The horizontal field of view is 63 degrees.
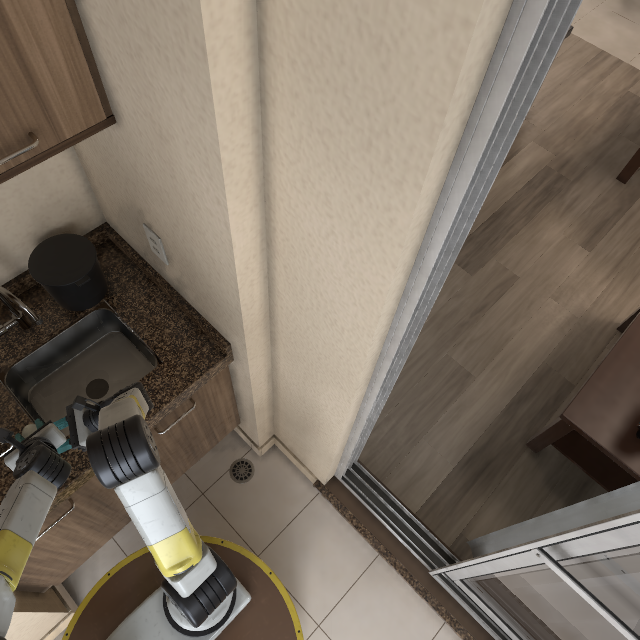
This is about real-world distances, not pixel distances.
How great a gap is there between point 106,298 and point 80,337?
159 millimetres

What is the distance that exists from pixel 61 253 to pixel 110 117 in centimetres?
58.0

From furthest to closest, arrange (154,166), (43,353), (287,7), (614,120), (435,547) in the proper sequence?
(614,120) > (435,547) > (43,353) > (154,166) > (287,7)

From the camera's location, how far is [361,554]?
217.0 centimetres

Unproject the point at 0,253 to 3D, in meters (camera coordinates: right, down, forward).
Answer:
(-0.904, -0.188, 1.471)

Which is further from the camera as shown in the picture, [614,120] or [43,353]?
[614,120]

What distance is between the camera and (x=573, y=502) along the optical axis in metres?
2.332

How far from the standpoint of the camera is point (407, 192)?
693mm

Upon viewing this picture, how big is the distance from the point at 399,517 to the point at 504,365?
39.09 inches

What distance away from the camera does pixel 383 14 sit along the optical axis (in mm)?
548

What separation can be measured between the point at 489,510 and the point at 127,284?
1780mm

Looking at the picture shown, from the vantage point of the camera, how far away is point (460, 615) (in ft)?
6.552

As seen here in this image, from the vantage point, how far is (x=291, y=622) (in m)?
1.258

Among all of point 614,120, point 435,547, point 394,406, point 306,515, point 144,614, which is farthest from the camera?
point 614,120

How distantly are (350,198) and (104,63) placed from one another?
20.71 inches

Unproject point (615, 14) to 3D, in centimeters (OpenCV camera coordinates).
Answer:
(246.7, -255.1, 433.8)

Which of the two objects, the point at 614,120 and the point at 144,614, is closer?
the point at 144,614

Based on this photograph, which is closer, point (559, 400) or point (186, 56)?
point (186, 56)

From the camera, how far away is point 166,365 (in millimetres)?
1511

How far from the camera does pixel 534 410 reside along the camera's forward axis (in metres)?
2.538

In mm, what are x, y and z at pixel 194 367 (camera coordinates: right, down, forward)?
(-366, 138, 1513)

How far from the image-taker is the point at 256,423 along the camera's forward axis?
1.978 meters

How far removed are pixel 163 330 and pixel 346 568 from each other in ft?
4.216
